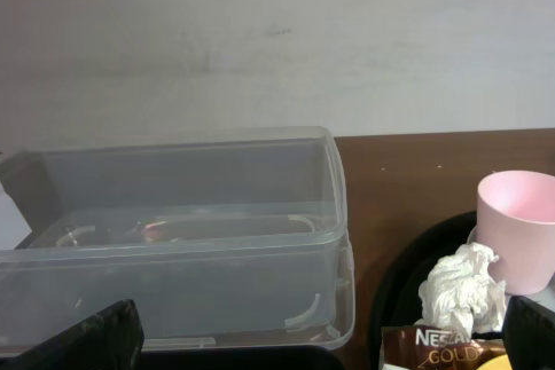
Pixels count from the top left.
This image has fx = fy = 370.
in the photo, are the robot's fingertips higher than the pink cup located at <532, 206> no
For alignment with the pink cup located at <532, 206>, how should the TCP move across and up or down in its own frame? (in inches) 7.1 inches right, then 3.3 inches down
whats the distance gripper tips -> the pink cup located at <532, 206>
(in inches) 11.4 inches
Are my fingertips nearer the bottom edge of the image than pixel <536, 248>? yes
